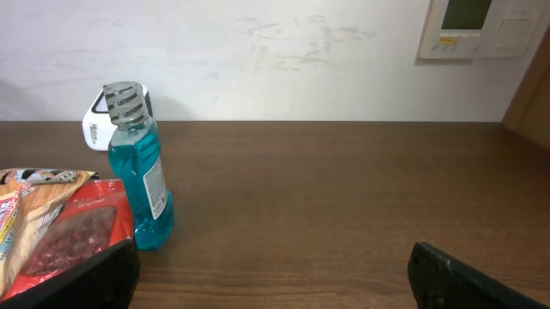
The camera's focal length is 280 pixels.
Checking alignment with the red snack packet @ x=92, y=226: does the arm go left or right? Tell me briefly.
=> I'd say left.
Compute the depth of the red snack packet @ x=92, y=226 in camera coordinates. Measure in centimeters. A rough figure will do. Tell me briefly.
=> The camera is 29 cm from the red snack packet @ x=92, y=226.
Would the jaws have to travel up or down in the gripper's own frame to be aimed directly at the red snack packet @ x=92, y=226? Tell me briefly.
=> Move down.
